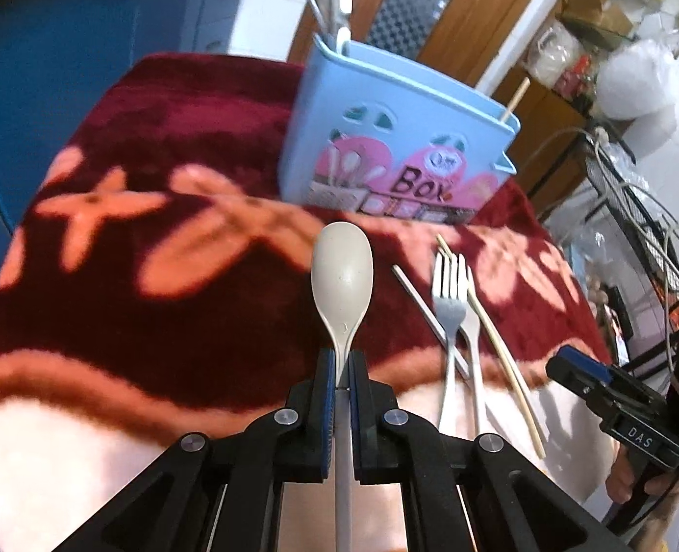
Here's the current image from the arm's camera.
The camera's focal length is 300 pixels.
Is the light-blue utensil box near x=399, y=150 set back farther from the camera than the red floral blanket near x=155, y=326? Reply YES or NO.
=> YES.
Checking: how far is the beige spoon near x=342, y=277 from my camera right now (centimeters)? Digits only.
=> 12.5
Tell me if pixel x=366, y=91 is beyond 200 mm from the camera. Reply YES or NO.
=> NO.
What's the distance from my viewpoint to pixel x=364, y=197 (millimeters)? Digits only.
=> 218
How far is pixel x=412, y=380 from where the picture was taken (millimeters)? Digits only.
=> 160
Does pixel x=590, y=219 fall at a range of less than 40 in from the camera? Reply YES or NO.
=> YES.
